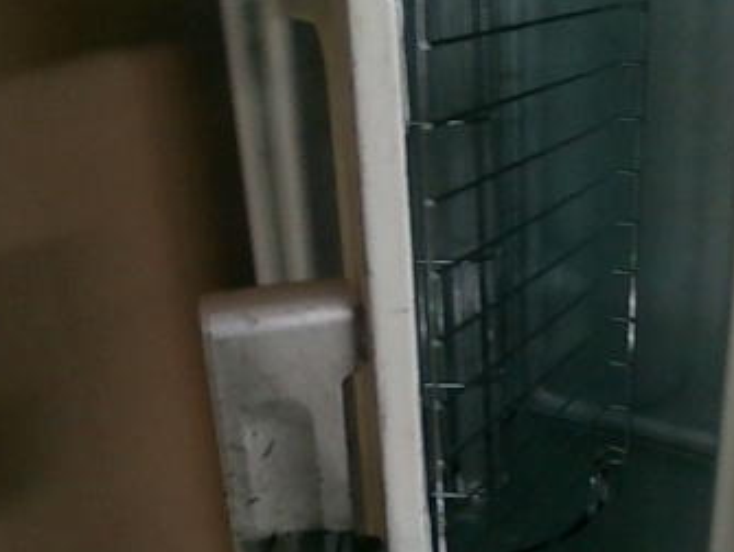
[request] How far does the point at (353, 391) lie from the point of view of this shot?
[A] 0.151 metres [B] 0.078 metres
[reply] A
[request] How far does the point at (90, 108) lie from the point of view of this shot?
[A] 0.437 metres [B] 0.167 metres [C] 0.270 metres
[reply] C
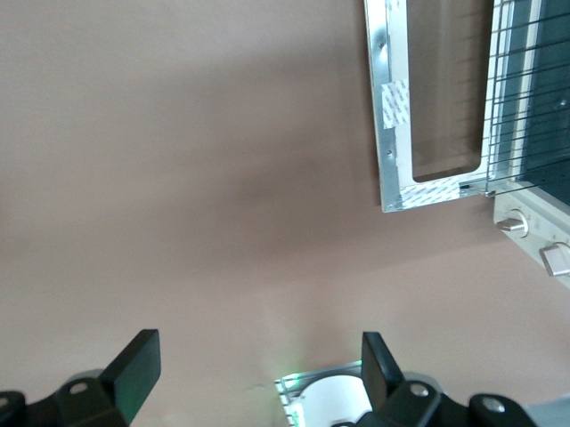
[request] How far does the point at (64, 26) lie from the point of view of this shot?
[A] 0.748 metres [B] 0.236 metres [C] 0.347 metres [D] 0.509 metres
[reply] C
[request] How far does the point at (54, 355) lie from the point of view of this shot?
[A] 0.569 metres [B] 1.083 metres [C] 0.299 metres [D] 0.157 metres
[reply] A
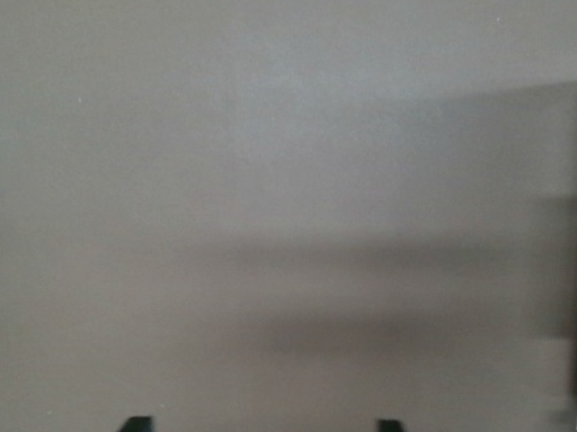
[request] How far does the point at (361, 292) lie from the point of view of this shot?
[A] 0.524 metres [B] 2.199 metres [C] 1.073 metres [D] 0.256 metres
[reply] A
[request] How far does the point at (489, 236) lie from the point of view of this shot?
[A] 0.237 metres [B] 0.507 metres
[reply] B
